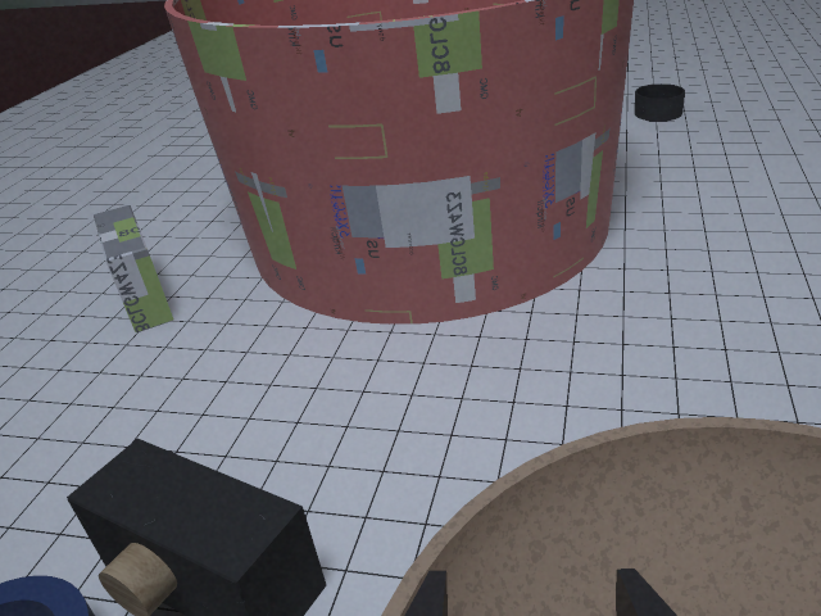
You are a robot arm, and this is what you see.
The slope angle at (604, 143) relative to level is 86 deg.
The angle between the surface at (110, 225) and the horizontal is 0 deg.
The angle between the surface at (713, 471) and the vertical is 34 deg.
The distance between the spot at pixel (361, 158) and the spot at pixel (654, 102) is 11.7 inches.
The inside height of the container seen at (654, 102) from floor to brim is 0.5 inches.
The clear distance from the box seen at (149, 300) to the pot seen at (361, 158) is 1.7 inches.
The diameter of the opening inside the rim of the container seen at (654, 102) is 1.3 inches.
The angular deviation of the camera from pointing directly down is 57 deg.
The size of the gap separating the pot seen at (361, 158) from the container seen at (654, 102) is 4.0 inches.
